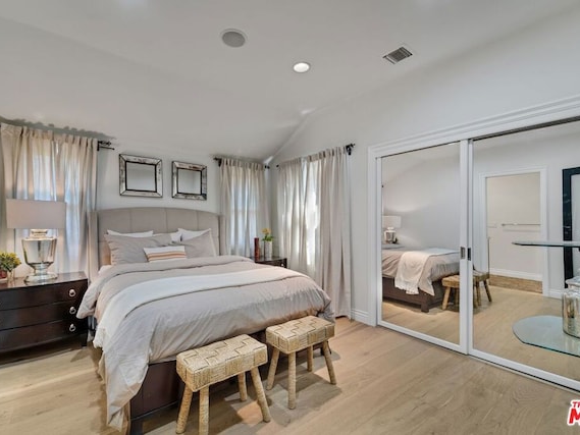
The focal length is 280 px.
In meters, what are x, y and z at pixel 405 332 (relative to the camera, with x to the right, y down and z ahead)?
(1.26, 1.26, 3.11)

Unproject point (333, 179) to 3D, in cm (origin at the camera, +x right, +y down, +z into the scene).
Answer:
(56, -48, 366)

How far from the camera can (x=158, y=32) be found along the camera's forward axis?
7.26 feet

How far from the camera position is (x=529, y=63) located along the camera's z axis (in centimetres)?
222

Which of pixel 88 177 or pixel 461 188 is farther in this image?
pixel 88 177

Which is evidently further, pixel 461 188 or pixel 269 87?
pixel 269 87

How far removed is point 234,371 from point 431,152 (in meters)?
2.65

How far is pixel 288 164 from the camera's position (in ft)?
14.6

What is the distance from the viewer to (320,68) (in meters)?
2.83

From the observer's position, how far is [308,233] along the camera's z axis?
4132 millimetres

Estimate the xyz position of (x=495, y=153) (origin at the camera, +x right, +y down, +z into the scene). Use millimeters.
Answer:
(1810, -564, 2500)

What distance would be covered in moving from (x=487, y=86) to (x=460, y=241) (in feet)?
4.53

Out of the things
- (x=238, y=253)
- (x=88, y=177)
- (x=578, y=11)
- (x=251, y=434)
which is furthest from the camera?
(x=238, y=253)

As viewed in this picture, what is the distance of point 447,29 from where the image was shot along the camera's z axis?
2256 mm

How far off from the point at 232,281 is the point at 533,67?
113 inches

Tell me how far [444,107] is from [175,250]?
3184mm

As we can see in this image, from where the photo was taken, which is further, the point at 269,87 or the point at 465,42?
the point at 269,87

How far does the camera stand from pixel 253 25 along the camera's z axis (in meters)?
2.18

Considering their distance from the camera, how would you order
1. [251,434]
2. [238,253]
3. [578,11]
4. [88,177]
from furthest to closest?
[238,253] > [88,177] > [578,11] > [251,434]

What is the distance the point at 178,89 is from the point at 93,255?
6.85ft

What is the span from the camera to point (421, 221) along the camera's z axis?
10.0ft

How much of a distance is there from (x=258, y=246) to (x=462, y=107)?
3.16 metres

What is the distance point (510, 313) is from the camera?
2.47 metres
